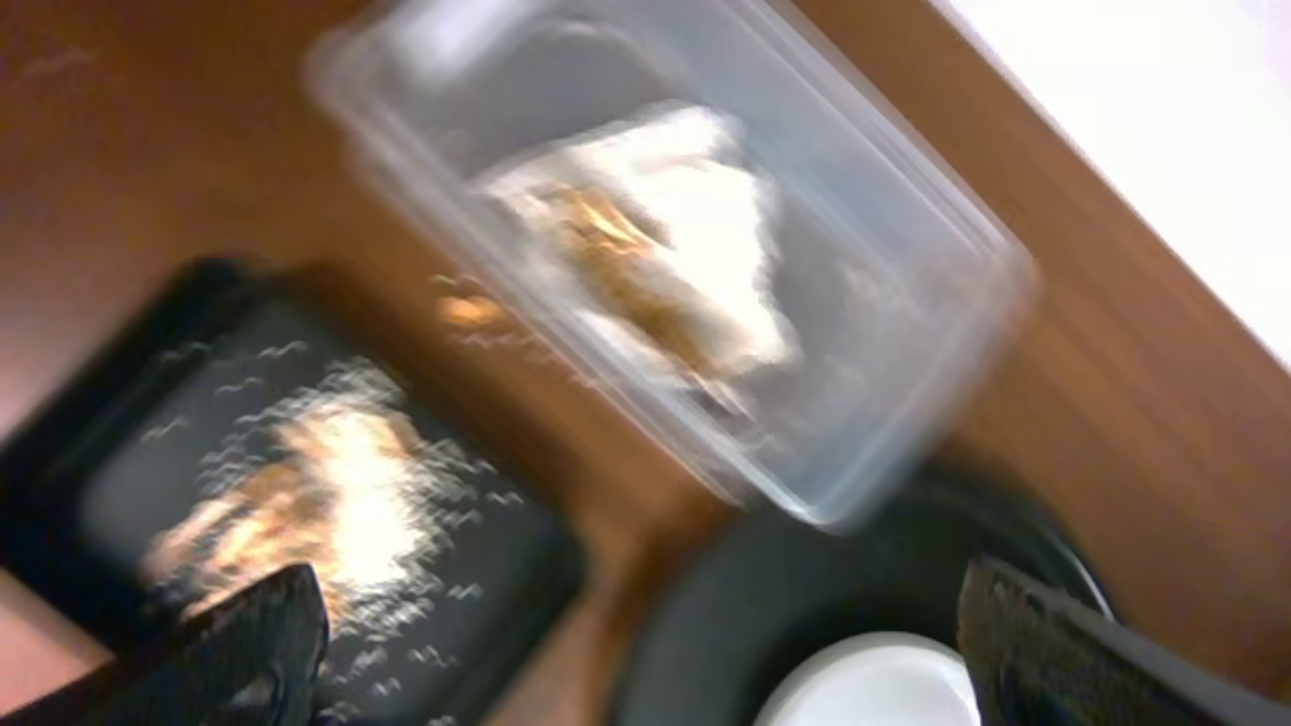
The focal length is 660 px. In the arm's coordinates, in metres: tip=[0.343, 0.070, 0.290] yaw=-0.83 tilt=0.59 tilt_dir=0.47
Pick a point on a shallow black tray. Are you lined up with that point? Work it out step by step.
Shallow black tray: pixel (101, 470)
Spot straight below the gripper: (554, 475)
Error right in the image ≈ -0.241 m
Error up in the image ≈ 0.001 m
Image right, in the arm's axes = (cos(yaw), sin(yaw)) = (cos(-0.83), sin(-0.83)) = (0.675, -0.738)
Image up, in the arm's axes = (-sin(yaw), cos(yaw)) = (0.738, 0.675)
Move = error right * image right + error up * image up = -0.241 * (0.675, -0.738) + 0.001 * (0.738, 0.675) = (-0.162, 0.179) m
Goal = tip + move = (0.343, 0.070) + (-0.162, 0.179) = (0.181, 0.249) m
Distance to move = sqrt((-0.162)^2 + 0.179^2) = 0.241 m
Lined up (within 0.02 m)? 0.241 >= 0.02, so no
